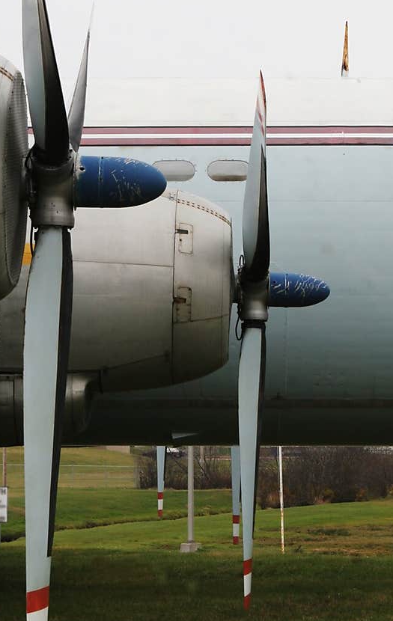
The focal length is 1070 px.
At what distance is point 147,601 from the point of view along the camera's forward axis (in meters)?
13.5

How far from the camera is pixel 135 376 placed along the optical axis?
10186mm

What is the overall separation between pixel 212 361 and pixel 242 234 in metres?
1.23

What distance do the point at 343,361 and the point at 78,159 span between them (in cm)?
553

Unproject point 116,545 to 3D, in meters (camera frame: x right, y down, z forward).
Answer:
(-2.16, 6.31, 29.22)

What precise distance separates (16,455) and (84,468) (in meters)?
4.41

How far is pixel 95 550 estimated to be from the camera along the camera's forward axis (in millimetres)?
23446

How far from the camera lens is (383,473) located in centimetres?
4869

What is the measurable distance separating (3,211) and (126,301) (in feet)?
9.89

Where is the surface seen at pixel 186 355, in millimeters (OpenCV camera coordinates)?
(-90, 419, 9985)

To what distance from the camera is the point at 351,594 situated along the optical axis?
46.6 ft

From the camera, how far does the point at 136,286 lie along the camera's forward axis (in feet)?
32.0

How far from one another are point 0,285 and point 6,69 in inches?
57.0

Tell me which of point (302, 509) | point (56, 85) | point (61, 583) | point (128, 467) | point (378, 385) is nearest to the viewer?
point (56, 85)

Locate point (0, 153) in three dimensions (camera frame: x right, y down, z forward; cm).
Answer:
(-125, -100, 679)

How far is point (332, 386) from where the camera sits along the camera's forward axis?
1206cm

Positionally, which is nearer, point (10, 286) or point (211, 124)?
point (10, 286)

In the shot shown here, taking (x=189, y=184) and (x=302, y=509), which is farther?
(x=302, y=509)

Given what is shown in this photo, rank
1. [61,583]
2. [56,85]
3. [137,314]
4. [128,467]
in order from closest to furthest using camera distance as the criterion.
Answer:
1. [56,85]
2. [137,314]
3. [61,583]
4. [128,467]

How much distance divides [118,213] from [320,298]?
2.07m

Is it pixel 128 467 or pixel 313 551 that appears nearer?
pixel 313 551

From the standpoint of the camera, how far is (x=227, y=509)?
142ft

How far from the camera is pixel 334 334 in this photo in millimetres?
11921
